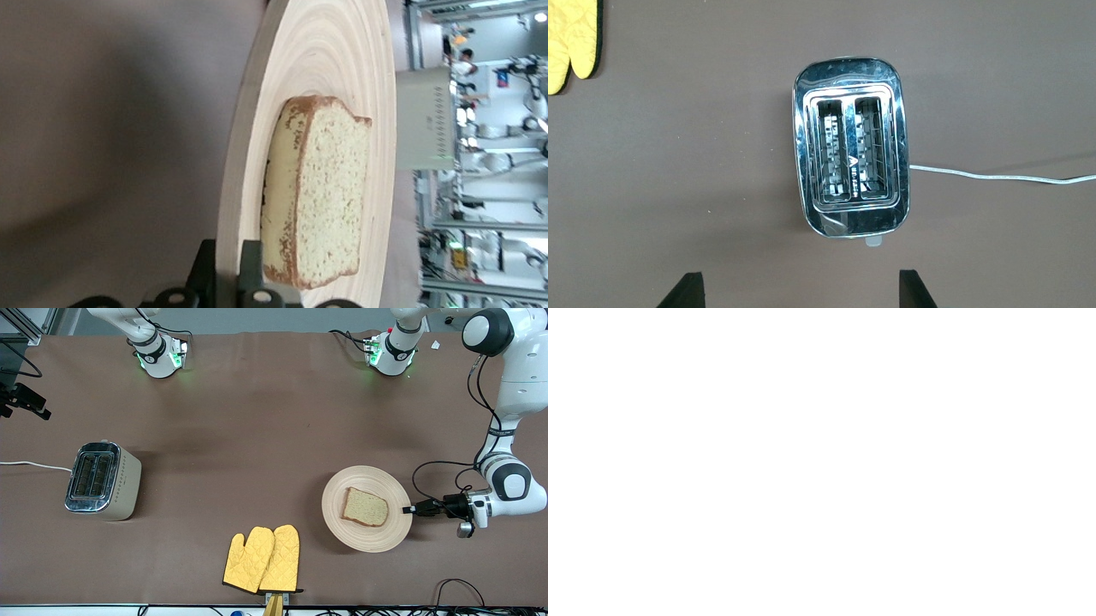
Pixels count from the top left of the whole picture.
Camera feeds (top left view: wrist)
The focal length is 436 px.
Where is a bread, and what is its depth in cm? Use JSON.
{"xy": [327, 191], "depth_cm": 23.7}
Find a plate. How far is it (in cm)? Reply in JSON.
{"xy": [327, 13], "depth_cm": 24.6}
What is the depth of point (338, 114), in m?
0.249
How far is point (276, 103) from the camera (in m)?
0.213
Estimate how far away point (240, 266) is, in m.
0.140
